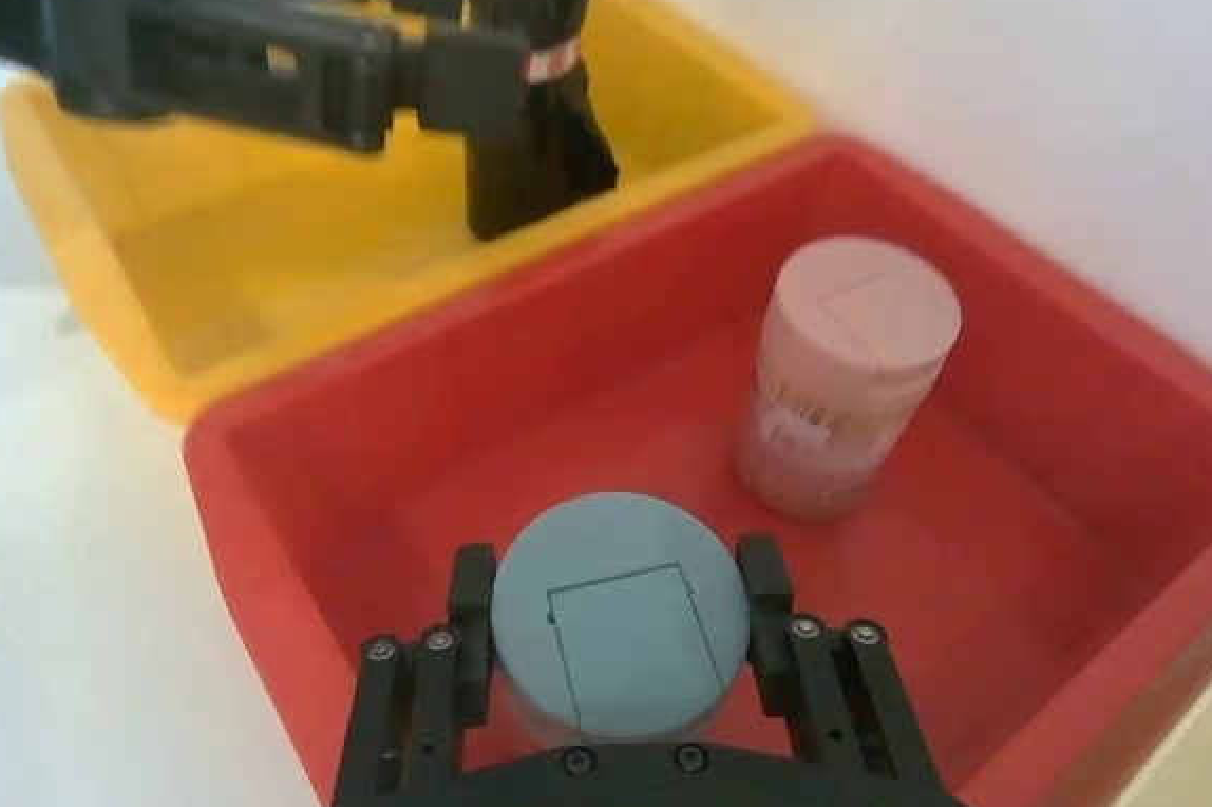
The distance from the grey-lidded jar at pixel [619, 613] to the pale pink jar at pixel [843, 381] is 9cm.
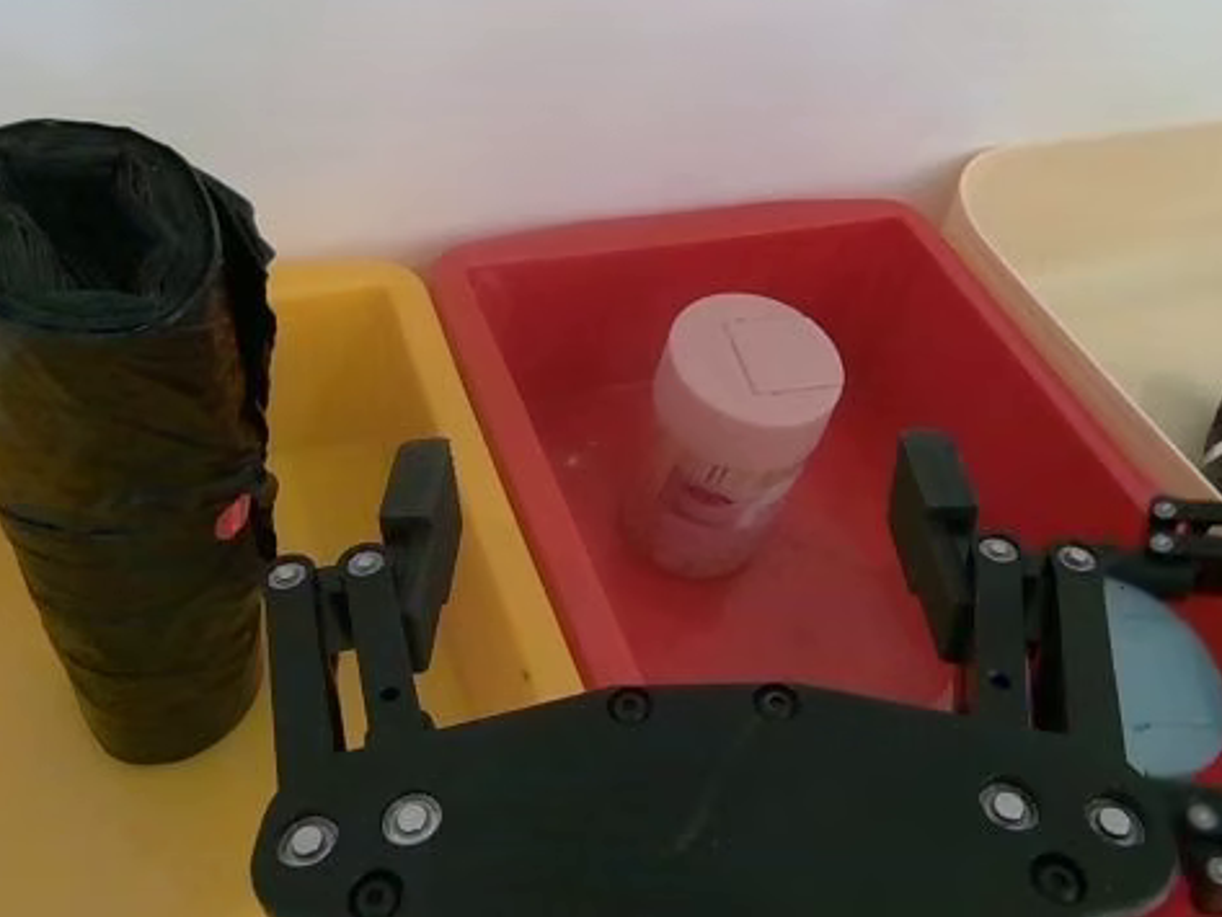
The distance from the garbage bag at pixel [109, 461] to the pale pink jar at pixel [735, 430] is 16cm.
